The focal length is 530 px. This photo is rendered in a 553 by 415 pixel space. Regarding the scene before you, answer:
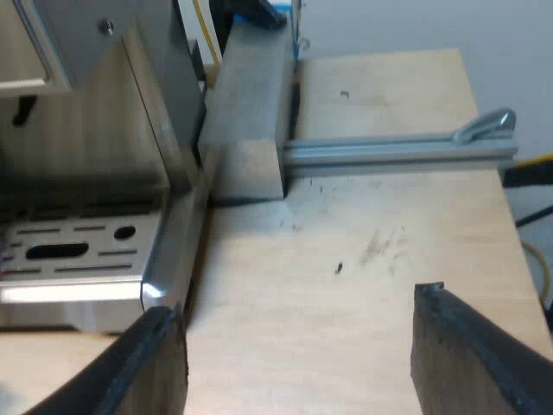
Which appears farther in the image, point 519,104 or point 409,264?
point 519,104

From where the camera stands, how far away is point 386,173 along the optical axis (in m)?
0.562

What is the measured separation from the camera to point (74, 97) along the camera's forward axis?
1.455 ft

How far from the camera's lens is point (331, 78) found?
2.339 ft

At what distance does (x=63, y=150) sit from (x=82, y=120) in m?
0.043

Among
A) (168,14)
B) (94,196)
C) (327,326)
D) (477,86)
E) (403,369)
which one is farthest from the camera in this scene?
(477,86)

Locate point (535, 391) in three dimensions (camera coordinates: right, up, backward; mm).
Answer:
(34, -24, -72)

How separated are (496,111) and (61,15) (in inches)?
16.39

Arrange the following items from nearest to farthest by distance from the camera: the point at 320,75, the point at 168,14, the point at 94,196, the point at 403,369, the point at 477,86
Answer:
the point at 403,369 < the point at 168,14 < the point at 94,196 < the point at 320,75 < the point at 477,86

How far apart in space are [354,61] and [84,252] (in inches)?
18.07

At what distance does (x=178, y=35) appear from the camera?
1.625ft

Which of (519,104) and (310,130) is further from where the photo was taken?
(519,104)

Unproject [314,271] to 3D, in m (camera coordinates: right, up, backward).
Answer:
(0.028, -0.050, -0.480)

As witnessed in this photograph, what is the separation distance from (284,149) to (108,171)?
0.598ft

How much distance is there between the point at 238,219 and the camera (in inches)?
21.30

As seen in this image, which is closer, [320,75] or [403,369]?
[403,369]

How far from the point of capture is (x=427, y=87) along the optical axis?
0.670m

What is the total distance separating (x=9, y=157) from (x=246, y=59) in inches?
11.01

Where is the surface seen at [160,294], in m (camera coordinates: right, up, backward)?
(-0.098, -0.061, -0.417)

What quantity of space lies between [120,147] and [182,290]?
14.3 centimetres

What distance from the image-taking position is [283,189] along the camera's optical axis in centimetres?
55.5

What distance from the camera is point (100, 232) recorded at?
469 millimetres

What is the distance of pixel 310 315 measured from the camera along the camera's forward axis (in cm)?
44.8
